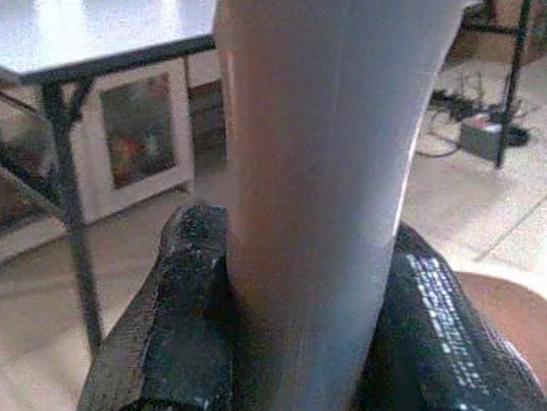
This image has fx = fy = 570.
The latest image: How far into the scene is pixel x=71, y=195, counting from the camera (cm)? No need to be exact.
74 cm
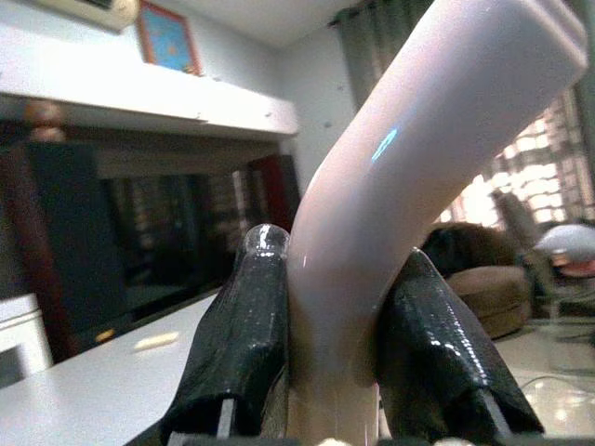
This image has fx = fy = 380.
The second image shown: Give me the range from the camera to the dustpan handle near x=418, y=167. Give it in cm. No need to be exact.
6 cm
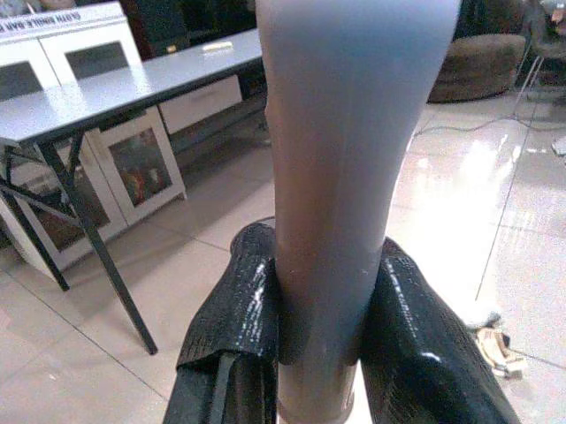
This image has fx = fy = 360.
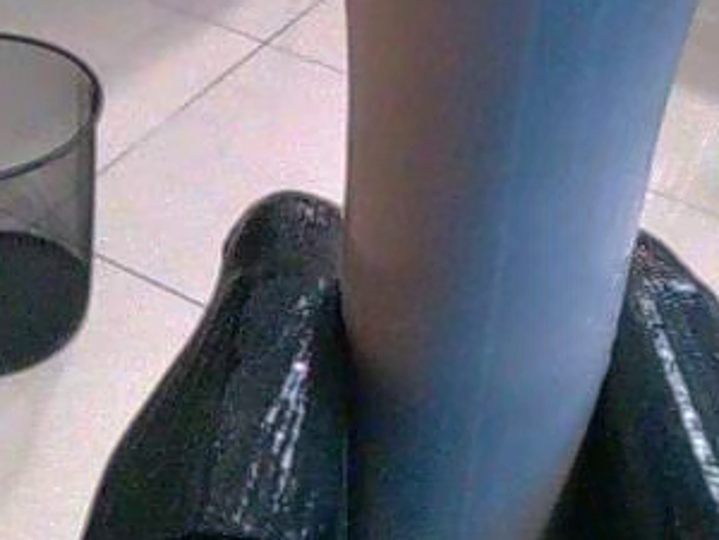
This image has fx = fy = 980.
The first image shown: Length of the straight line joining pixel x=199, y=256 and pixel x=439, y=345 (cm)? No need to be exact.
3 cm
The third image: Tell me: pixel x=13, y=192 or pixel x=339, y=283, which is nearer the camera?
pixel x=339, y=283
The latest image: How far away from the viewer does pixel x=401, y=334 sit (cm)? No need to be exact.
6 cm
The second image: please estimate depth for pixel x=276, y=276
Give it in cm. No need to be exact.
7 cm
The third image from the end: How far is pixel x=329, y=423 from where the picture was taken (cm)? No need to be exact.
8 cm
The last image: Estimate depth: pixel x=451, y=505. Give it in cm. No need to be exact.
7 cm
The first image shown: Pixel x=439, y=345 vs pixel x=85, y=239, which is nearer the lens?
pixel x=439, y=345
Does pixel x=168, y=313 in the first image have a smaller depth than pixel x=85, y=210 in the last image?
yes
